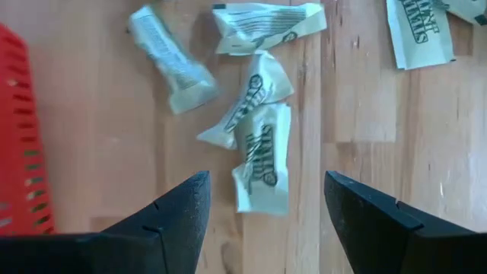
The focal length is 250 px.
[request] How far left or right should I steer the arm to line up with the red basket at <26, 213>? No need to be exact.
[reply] 5in left
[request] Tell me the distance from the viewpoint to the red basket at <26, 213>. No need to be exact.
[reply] 5in
